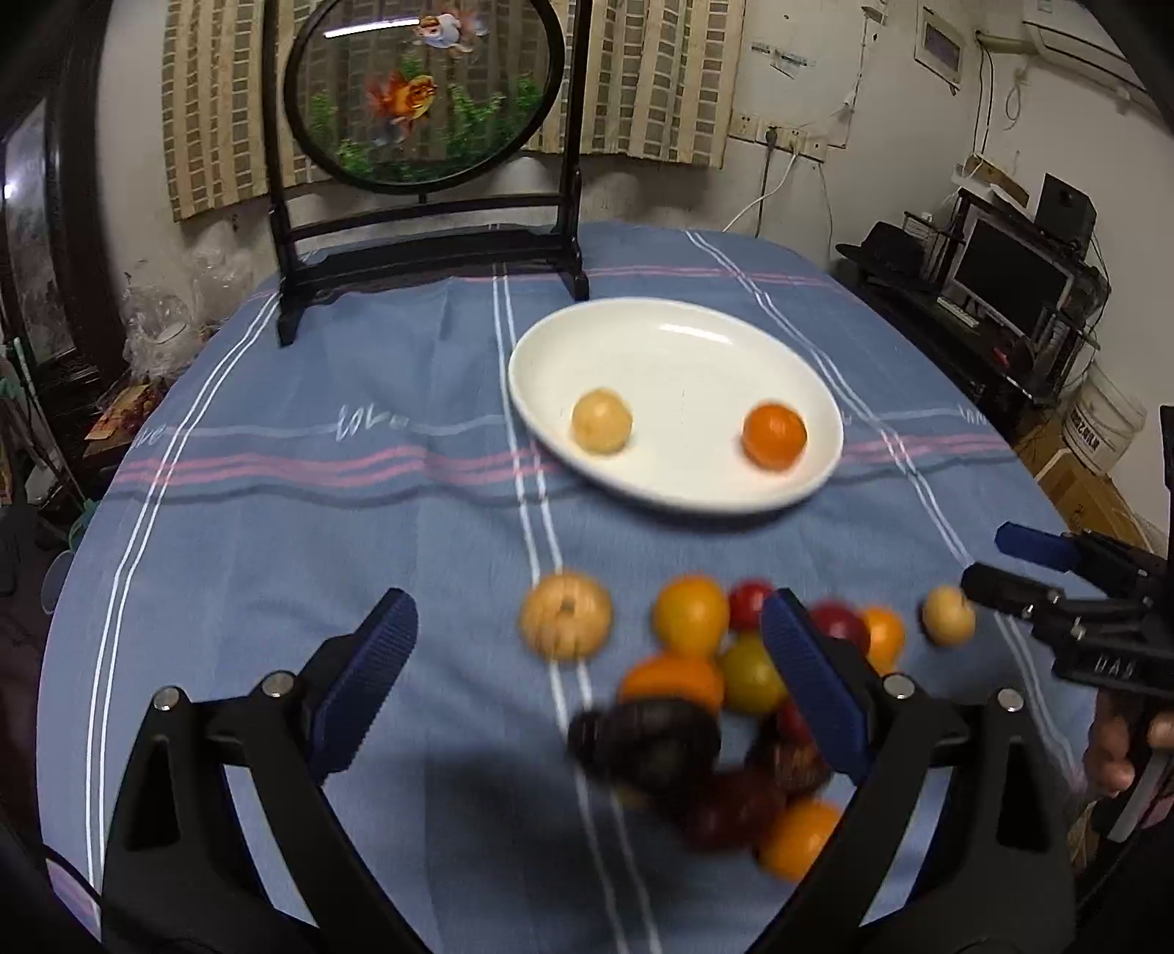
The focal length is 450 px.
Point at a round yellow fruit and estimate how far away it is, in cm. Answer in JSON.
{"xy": [601, 419], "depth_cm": 28.1}
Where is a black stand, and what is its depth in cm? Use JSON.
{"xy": [348, 269], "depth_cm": 43.7}
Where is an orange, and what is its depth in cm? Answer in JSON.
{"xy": [772, 432], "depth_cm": 27.9}
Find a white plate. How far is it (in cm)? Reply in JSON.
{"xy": [690, 369], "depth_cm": 38.0}
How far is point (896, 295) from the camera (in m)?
1.023
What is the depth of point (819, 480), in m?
0.258
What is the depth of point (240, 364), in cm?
35.1
